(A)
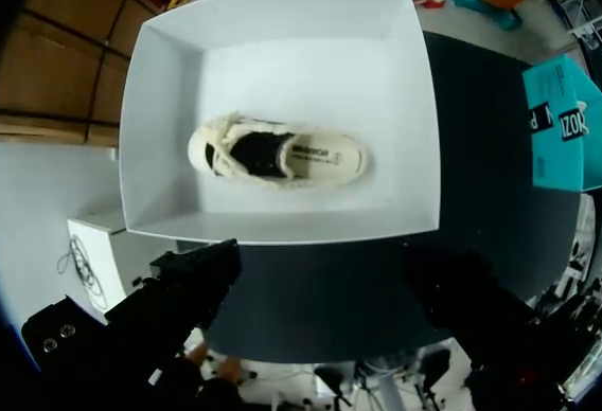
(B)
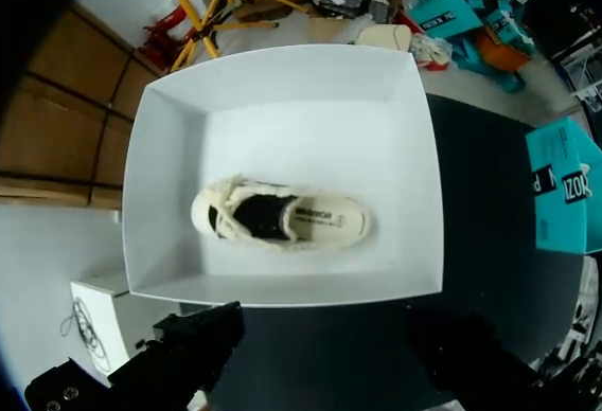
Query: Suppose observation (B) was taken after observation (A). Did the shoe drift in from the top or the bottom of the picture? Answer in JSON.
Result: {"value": "the top"}
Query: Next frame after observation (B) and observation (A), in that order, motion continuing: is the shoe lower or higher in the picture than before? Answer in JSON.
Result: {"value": "higher"}
